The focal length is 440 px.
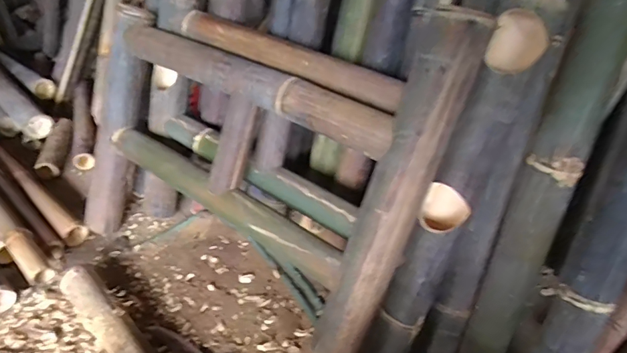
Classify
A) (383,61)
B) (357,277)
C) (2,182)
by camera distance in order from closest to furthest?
(357,277) → (383,61) → (2,182)

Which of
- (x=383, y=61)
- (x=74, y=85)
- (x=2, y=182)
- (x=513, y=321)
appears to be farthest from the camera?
(x=74, y=85)

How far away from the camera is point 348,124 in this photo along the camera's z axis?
1.955ft

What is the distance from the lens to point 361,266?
0.597 meters

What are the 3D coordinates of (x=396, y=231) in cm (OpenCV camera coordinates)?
(11.0, 7.4, 58.6)

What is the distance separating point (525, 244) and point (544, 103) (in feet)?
0.648

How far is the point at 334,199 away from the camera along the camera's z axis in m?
0.735

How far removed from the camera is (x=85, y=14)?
4.624ft

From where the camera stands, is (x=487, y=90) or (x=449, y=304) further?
(x=449, y=304)

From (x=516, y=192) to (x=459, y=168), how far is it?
4.80 inches

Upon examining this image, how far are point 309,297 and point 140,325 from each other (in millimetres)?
326

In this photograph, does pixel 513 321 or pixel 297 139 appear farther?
pixel 297 139

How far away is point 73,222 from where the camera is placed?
0.983 meters

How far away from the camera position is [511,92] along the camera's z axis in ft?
1.787

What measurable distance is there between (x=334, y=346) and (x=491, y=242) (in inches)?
11.23

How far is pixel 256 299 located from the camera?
864 millimetres

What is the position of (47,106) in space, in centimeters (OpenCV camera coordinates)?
(-84.8, -22.3, 138.2)

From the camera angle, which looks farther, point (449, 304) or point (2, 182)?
point (2, 182)

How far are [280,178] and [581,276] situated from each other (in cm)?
47.5

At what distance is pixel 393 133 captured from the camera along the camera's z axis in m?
0.558

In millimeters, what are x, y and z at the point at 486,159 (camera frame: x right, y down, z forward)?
(234, -23, 602)

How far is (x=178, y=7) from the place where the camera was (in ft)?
2.794

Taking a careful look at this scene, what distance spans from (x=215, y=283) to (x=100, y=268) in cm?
25.4
